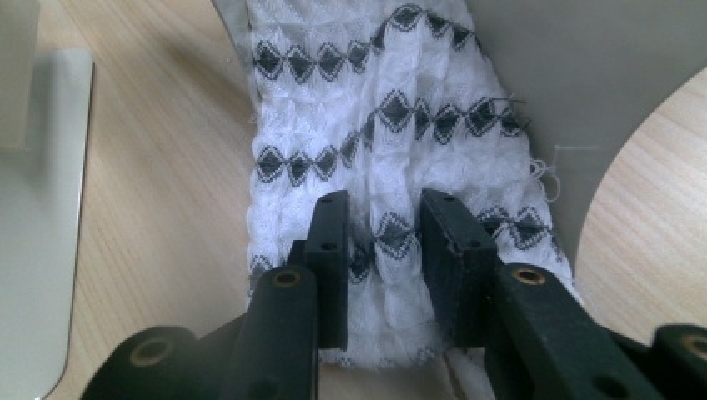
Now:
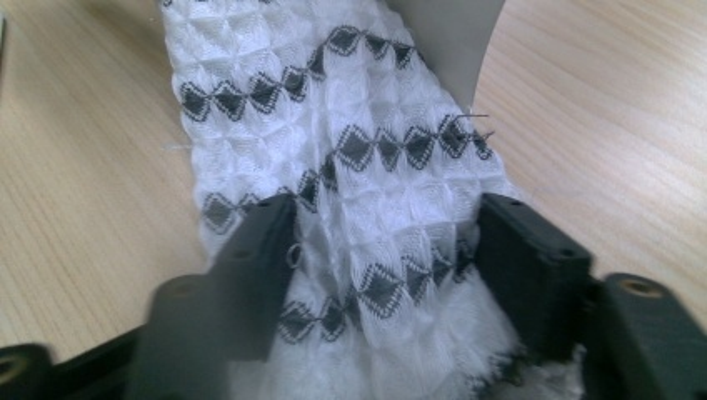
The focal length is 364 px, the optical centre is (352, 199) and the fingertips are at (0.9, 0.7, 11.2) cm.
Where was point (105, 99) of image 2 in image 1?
[185, 148]
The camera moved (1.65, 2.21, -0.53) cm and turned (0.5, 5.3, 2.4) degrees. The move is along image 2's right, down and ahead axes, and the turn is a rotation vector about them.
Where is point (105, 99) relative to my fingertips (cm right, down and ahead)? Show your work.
Same point in image 1: (185, 148)
Lens distortion: small
Corrected for the turn = (185, 148) rotated by (-0.5, -5.3, -2.4) degrees = (140, 157)
Disparity in y = 157 - 99 = 58 px
Pixels from centre = 157 - 199 = -42 px
Depth = (focal length * move down - pixels from centre * move ahead) / disparity = (364 * 2.21 - (-42) * (-0.53)) / 58 = (804.44 - 22.26) / 58 = 782.18 / 58 = 13.5 cm
Right of the camera: about -9.3 cm
Down from the camera: about -3.8 cm
Offset = (right, down, depth) - fingertips = (-9.3, -3.8, 13.5) - (0.9, 0.7, 11.2) = (-10.2, -4.5, 2.3) cm
Would the fingertips close on that exact spot? no
